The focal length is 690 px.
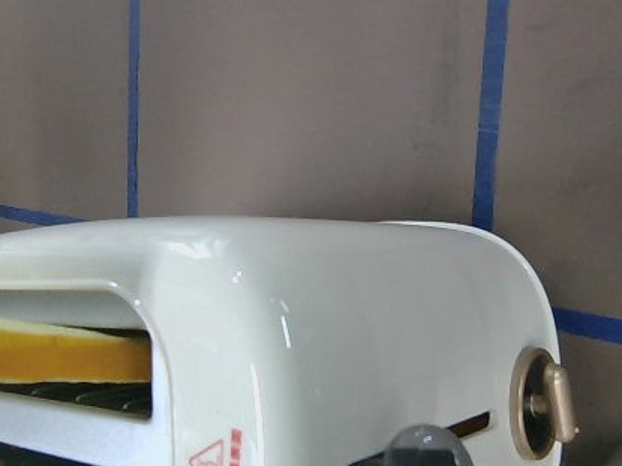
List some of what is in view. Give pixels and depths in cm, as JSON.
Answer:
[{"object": "small round knob", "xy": [546, 403], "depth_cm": 23.5}, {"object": "grey lever", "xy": [424, 444], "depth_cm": 16.4}]

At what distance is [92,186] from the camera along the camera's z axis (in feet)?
1.604

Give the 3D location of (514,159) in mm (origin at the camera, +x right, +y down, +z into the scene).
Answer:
(87, -32, 292)

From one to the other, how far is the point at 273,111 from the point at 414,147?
0.091 metres

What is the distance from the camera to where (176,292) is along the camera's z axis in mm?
184

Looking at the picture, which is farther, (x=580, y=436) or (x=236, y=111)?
(x=236, y=111)

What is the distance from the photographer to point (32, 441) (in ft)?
0.773

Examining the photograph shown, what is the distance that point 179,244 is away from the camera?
18.8cm

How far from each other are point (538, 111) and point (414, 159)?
64mm

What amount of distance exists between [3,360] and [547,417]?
0.173 meters

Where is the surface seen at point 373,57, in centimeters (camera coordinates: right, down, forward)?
(3.0, -8.5, 33.3)

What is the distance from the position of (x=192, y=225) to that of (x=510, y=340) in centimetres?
11.4

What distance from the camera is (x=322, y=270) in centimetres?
18.5

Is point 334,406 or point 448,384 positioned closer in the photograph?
point 334,406

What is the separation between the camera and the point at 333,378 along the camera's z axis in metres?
0.172

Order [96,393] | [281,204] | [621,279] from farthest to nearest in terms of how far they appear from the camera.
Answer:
[281,204] → [621,279] → [96,393]

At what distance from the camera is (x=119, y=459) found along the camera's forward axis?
20.5 cm

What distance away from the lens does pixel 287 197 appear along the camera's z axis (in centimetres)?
37.6
